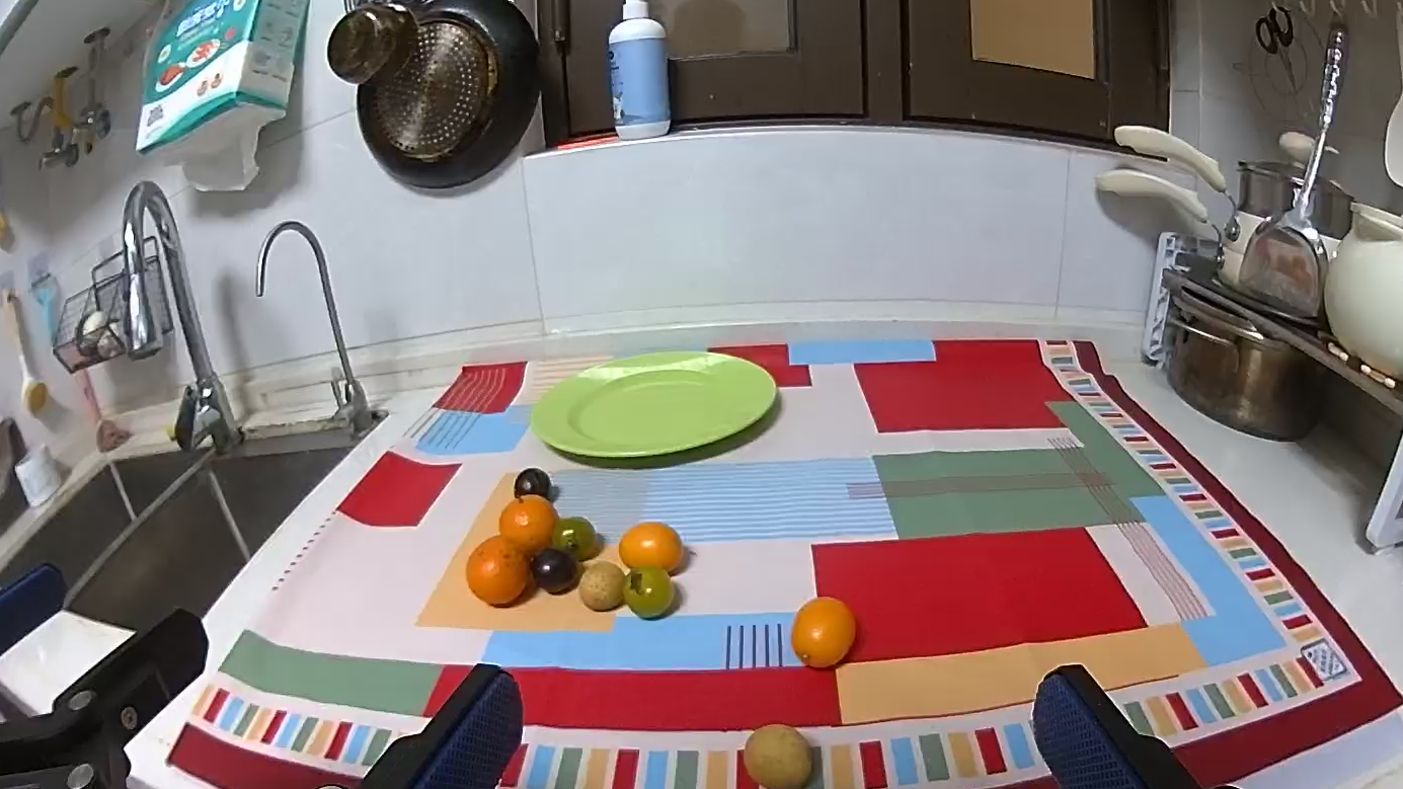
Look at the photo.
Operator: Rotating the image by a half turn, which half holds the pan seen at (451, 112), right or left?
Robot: right
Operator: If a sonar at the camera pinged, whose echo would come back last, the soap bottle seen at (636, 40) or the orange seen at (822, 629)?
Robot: the soap bottle
